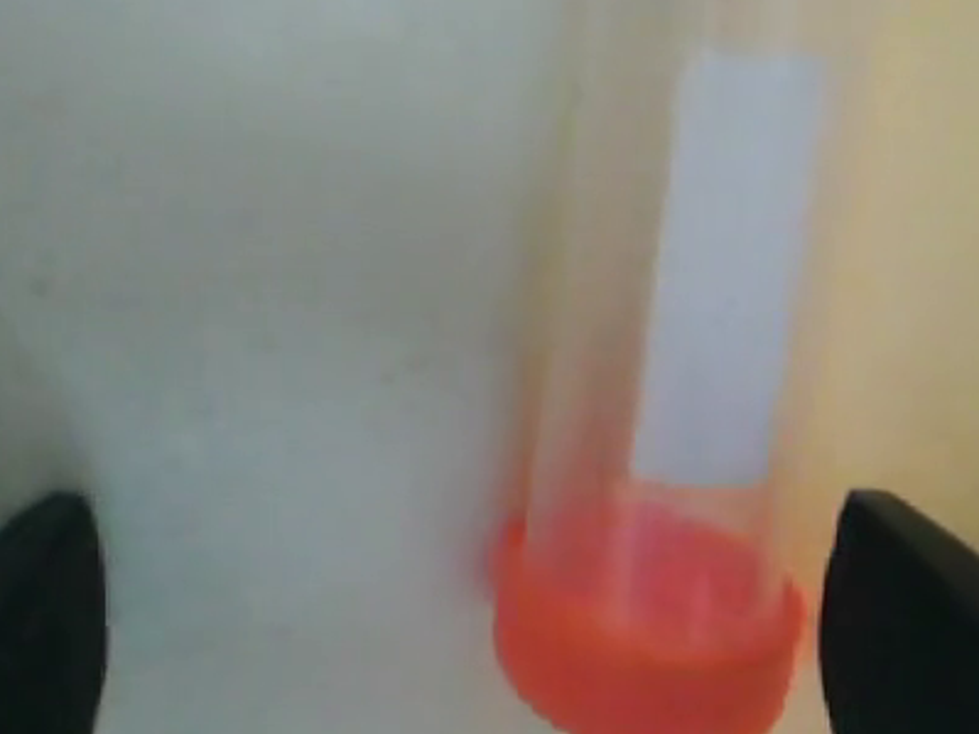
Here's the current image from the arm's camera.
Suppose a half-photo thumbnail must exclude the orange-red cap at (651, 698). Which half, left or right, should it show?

left

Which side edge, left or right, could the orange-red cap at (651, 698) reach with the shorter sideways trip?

right

